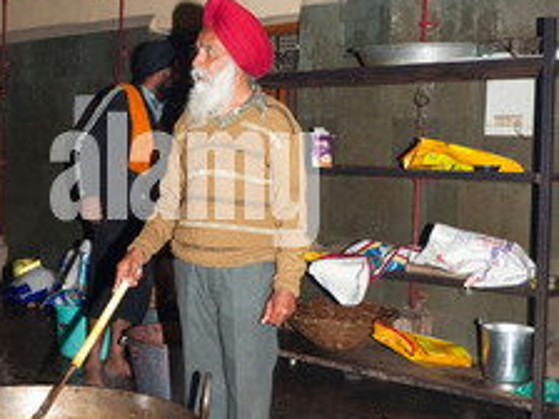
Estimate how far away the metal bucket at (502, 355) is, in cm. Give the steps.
Edge pixels: (506, 322), (506, 388)
Physical span ≈ 32.2 cm
Span in pixels = 388 − 322 = 66 px
Focal length ≈ 830 px
Distance from the camera = focal length × physical span / span in pixels = 830 × 32.2 / 66 = 404.9 cm
